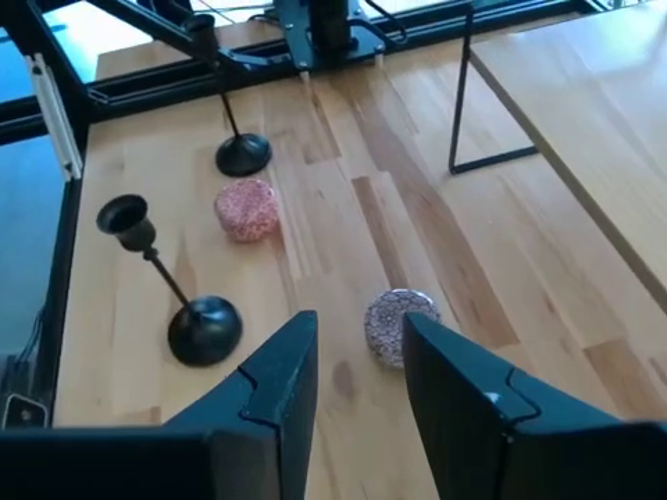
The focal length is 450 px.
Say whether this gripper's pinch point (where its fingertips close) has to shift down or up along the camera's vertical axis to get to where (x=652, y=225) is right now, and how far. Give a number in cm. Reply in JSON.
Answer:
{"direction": "up", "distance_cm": 3.3}

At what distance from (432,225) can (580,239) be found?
0.14 m

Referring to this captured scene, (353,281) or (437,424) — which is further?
(353,281)

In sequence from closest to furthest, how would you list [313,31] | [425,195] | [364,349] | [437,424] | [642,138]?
1. [437,424]
2. [642,138]
3. [364,349]
4. [425,195]
5. [313,31]

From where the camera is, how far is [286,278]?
44.2 centimetres

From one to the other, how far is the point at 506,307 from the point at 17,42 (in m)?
0.61

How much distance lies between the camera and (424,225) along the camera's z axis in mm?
464

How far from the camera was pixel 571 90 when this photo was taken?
0.34m

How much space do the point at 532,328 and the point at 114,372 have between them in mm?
373

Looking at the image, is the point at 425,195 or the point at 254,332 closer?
the point at 254,332

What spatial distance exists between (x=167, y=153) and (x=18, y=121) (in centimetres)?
24.1

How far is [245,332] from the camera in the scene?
0.41 m

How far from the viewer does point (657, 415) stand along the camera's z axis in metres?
0.34

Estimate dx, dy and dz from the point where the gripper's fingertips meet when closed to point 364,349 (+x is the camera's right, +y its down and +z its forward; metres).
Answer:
(0.019, 0.068, 0.284)

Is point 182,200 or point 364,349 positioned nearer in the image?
point 364,349

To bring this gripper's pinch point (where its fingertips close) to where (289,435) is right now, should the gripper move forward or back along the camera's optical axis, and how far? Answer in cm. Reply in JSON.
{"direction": "back", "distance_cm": 4.4}

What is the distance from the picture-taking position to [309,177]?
0.52m

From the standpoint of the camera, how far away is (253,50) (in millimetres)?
647

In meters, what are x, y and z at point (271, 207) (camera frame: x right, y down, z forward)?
(-0.063, -0.043, 0.455)

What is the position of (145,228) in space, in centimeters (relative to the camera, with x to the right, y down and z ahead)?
(-12.1, -1.4, 28.5)

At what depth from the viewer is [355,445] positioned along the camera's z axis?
0.35 m

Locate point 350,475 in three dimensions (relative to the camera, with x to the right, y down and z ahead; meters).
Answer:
(0.013, 0.169, 0.336)

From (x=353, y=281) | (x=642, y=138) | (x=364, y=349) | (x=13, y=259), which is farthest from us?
(x=13, y=259)

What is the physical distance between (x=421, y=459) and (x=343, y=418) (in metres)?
0.07

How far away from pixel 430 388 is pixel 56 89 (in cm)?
62.9

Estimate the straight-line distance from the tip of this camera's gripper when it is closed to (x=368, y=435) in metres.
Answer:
0.28

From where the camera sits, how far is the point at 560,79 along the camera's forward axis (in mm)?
350
